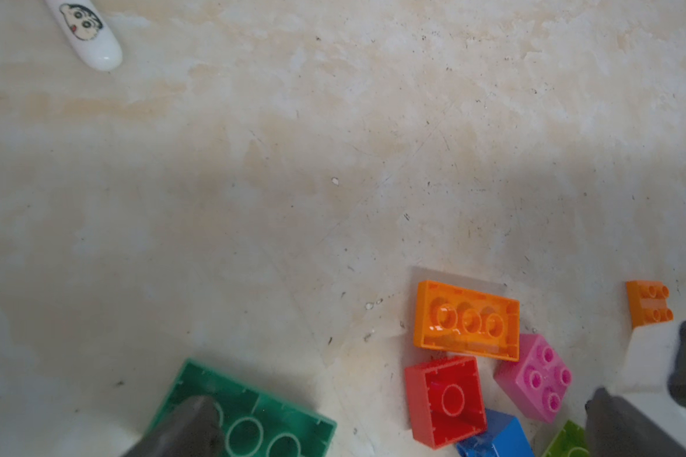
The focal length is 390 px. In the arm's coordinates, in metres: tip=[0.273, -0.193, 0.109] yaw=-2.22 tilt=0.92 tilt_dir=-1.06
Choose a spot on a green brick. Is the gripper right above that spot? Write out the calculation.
Green brick: pixel (276, 436)
Going straight down, the gripper lands at: (292, 377)
Gap right in the picture ≈ -0.010 m
Gap up in the picture ≈ -0.017 m
Picture right, in the arm's axes = (cos(yaw), sin(yaw)) = (cos(-2.22), sin(-2.22)) = (-0.605, -0.797)
Picture up, in the arm's axes = (-sin(yaw), cos(yaw)) = (0.797, -0.605)
Move = gap right * picture right + gap up * picture up = -0.010 * (-0.605, -0.797) + (-0.017) * (0.797, -0.605) = (-0.007, 0.018) m
Target = tip + move = (0.273, -0.193) + (-0.007, 0.018) = (0.266, -0.175) m
Distance to move = sqrt((-0.007)^2 + 0.018^2) = 0.019 m
Lined up (within 0.02 m)? 0.019 < 0.02, so yes
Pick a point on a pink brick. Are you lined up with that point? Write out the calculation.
Pink brick: pixel (533, 380)
Going straight down, the gripper lands at: (292, 377)
Gap right in the picture ≈ 0.126 m
Gap up in the picture ≈ -0.004 m
Picture right, in the arm's axes = (cos(yaw), sin(yaw)) = (cos(-2.22), sin(-2.22)) = (-0.605, -0.797)
Picture up, in the arm's axes = (-sin(yaw), cos(yaw)) = (0.797, -0.605)
Move = gap right * picture right + gap up * picture up = 0.126 * (-0.605, -0.797) + (-0.004) * (0.797, -0.605) = (-0.079, -0.098) m
Target = tip + move = (0.273, -0.193) + (-0.079, -0.098) = (0.194, -0.291) m
Distance to move = sqrt((-0.079)^2 + (-0.098)^2) = 0.126 m
Lined up (within 0.02 m)? 0.126 >= 0.02, so no
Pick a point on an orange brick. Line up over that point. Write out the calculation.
Orange brick: pixel (463, 320)
Going straight down, the gripper lands at: (292, 377)
Gap right in the picture ≈ 0.085 m
Gap up in the picture ≈ 0.024 m
Picture right, in the arm's axes = (cos(yaw), sin(yaw)) = (cos(-2.22), sin(-2.22)) = (-0.605, -0.797)
Picture up, in the arm's axes = (-sin(yaw), cos(yaw)) = (0.797, -0.605)
Move = gap right * picture right + gap up * picture up = 0.085 * (-0.605, -0.797) + 0.024 * (0.797, -0.605) = (-0.032, -0.082) m
Target = tip + move = (0.273, -0.193) + (-0.032, -0.082) = (0.241, -0.275) m
Distance to move = sqrt((-0.032)^2 + (-0.082)^2) = 0.088 m
Already lined up (within 0.02 m)? 0.088 >= 0.02, so no
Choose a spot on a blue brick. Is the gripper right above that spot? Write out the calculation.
Blue brick: pixel (498, 453)
Going straight down, the gripper lands at: (292, 377)
Gap right in the picture ≈ 0.089 m
Gap up in the picture ≈ -0.030 m
Picture right, in the arm's axes = (cos(yaw), sin(yaw)) = (cos(-2.22), sin(-2.22)) = (-0.605, -0.797)
Picture up, in the arm's axes = (-sin(yaw), cos(yaw)) = (0.797, -0.605)
Move = gap right * picture right + gap up * picture up = 0.089 * (-0.605, -0.797) + (-0.030) * (0.797, -0.605) = (-0.078, -0.053) m
Target = tip + move = (0.273, -0.193) + (-0.078, -0.053) = (0.195, -0.246) m
Distance to move = sqrt((-0.078)^2 + (-0.053)^2) = 0.094 m
Lined up (within 0.02 m)? 0.094 >= 0.02, so no
